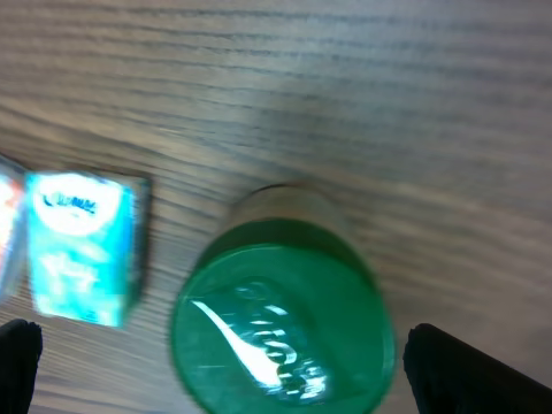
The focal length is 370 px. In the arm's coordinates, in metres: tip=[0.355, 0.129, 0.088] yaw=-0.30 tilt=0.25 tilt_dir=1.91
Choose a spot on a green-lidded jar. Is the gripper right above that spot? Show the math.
Green-lidded jar: pixel (283, 339)
Where the gripper would land: (235, 319)
Error right in the picture ≈ 0.014 m
Error up in the picture ≈ -0.005 m
Picture right, in the arm's axes = (cos(yaw), sin(yaw)) = (cos(-0.30), sin(-0.30)) = (0.955, -0.296)
Picture up, in the arm's axes = (-sin(yaw), cos(yaw)) = (0.296, 0.955)
Move = error right × picture right + error up × picture up = 0.014 × (0.955, -0.296) + (-0.005) × (0.296, 0.955) = (0.012, -0.009) m
Target = tip + move = (0.355, 0.129) + (0.012, -0.009) = (0.367, 0.120) m
Distance to move = √(0.012² + (-0.009)²) = 0.015 m
Lined up (within 0.02 m)? 0.015 < 0.02, so yes
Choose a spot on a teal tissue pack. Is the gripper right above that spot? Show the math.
Teal tissue pack: pixel (84, 274)
Where the gripper would land: (235, 319)
Error right in the picture ≈ -0.081 m
Error up in the picture ≈ -0.017 m (measured parallel to the ground, though from here the point appears above the landing spot)
Picture right, in the arm's axes = (cos(yaw), sin(yaw)) = (cos(-0.30), sin(-0.30)) = (0.955, -0.296)
Picture up, in the arm's axes = (-sin(yaw), cos(yaw)) = (0.296, 0.955)
Move = error right × picture right + error up × picture up = -0.081 × (0.955, -0.296) + (-0.017) × (0.296, 0.955) = (-0.082, 0.008) m
Target = tip + move = (0.355, 0.129) + (-0.082, 0.008) = (0.273, 0.137) m
Distance to move = √((-0.082)² + 0.008²) = 0.082 m
Lined up (within 0.02 m)? 0.082 ≥ 0.02, so no
